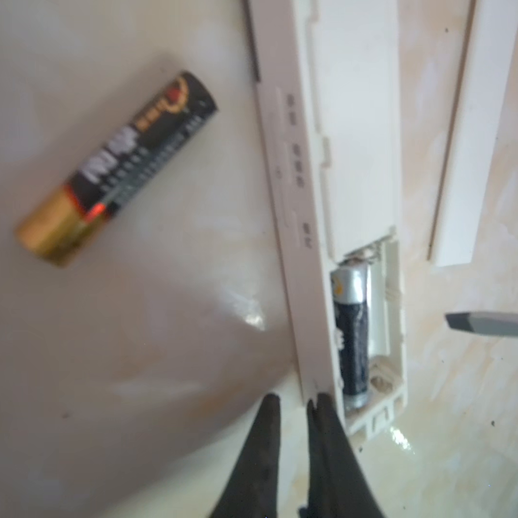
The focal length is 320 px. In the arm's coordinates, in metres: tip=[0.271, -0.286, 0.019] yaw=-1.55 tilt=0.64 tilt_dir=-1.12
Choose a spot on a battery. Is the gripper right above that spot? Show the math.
Battery: at (63, 224)
Where the gripper would land: (271, 391)
Gap right in the picture ≈ -0.048 m
Gap up in the picture ≈ 0.058 m
Picture right, in the arm's axes = (cos(yaw), sin(yaw)) = (cos(-1.55), sin(-1.55)) = (0.021, -1.000)
Picture up, in the arm's axes = (-sin(yaw), cos(yaw)) = (1.000, 0.021)
Move = gap right × picture right + gap up × picture up = -0.048 × (0.021, -1.000) + 0.058 × (1.000, 0.021) = (0.057, 0.049) m
Goal = tip + move = (0.271, -0.286) + (0.057, 0.049) = (0.328, -0.237) m
Distance to move = √(0.057² + 0.049²) = 0.075 m
Lined up (within 0.02 m)? 0.075 ≥ 0.02, so no
